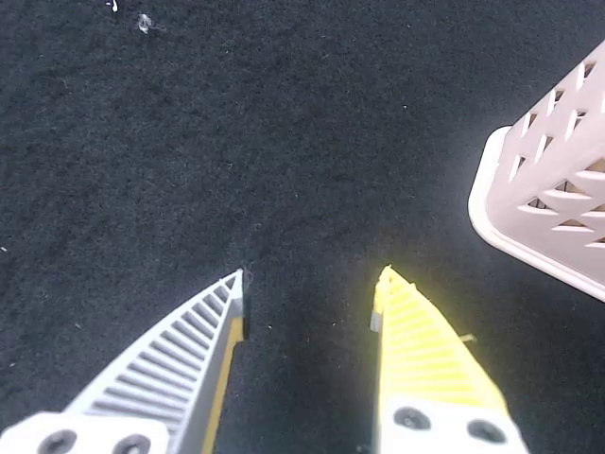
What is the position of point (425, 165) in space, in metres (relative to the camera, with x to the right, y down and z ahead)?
(0.065, -0.027, 0.209)

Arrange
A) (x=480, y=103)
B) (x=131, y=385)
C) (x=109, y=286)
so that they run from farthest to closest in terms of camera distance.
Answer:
1. (x=480, y=103)
2. (x=109, y=286)
3. (x=131, y=385)

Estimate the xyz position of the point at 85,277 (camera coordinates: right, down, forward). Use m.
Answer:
(-0.077, 0.021, 0.161)

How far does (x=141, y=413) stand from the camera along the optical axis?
0.079 meters

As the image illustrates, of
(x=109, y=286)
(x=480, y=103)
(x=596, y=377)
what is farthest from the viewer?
(x=480, y=103)

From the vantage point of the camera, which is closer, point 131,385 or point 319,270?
point 131,385

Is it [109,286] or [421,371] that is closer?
[421,371]

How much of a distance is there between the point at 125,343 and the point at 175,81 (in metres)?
0.117

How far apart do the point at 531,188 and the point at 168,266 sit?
5.60 inches

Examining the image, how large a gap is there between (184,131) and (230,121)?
0.021 m

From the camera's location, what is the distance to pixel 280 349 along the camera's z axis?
0.542ft

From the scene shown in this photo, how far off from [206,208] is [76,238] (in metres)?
0.050

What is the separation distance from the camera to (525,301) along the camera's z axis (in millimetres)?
191

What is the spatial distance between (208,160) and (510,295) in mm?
146

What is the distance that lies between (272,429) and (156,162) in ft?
0.378

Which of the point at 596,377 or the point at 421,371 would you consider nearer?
the point at 421,371

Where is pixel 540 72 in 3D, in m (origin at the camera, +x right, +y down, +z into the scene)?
(0.143, -0.085, 0.248)

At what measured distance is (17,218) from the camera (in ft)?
0.536

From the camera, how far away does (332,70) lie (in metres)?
0.220

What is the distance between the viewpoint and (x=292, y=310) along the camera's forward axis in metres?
0.172

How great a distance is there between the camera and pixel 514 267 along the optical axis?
0.196 m

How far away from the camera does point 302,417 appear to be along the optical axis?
158 millimetres

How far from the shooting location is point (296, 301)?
0.174m
